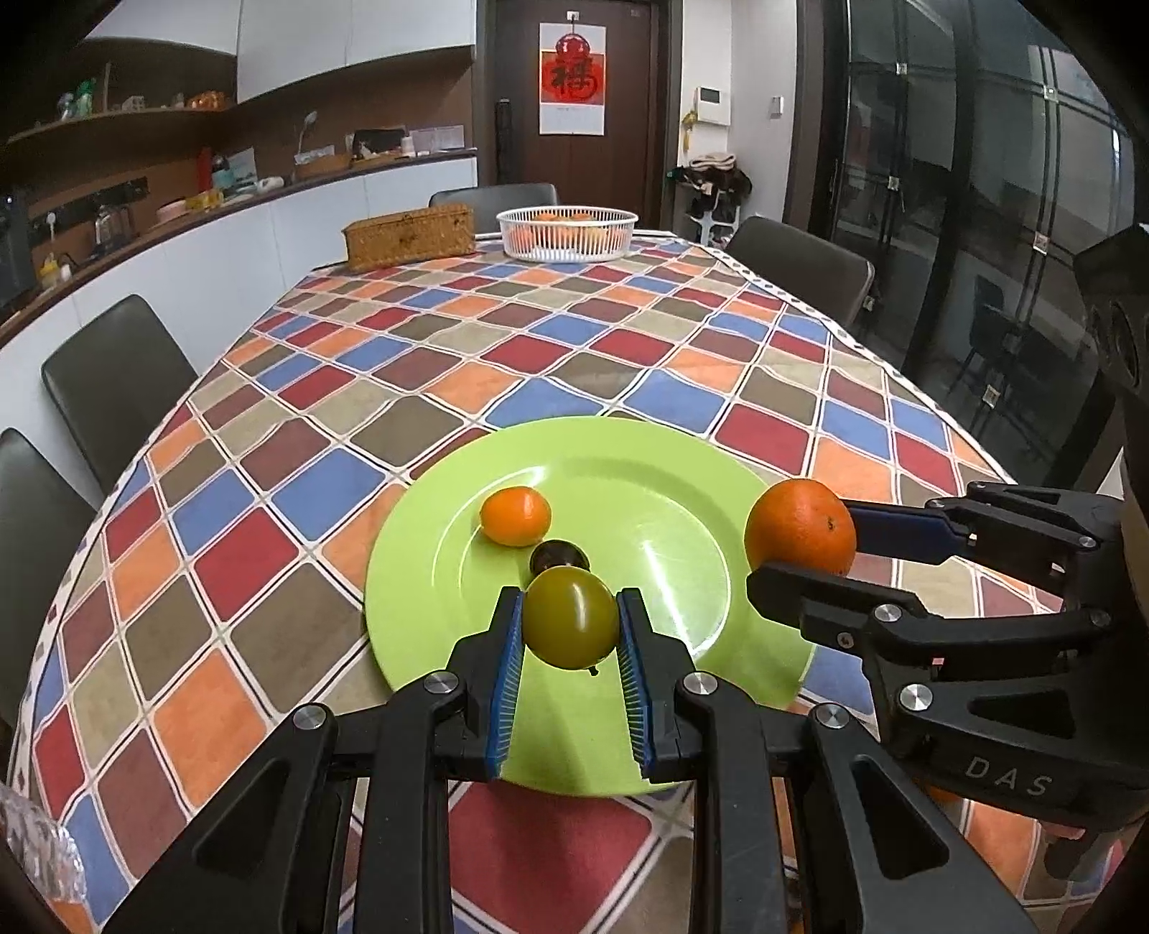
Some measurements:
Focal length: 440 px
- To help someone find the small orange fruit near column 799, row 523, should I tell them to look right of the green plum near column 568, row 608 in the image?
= yes
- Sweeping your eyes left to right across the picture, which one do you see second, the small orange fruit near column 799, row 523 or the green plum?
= the small orange fruit
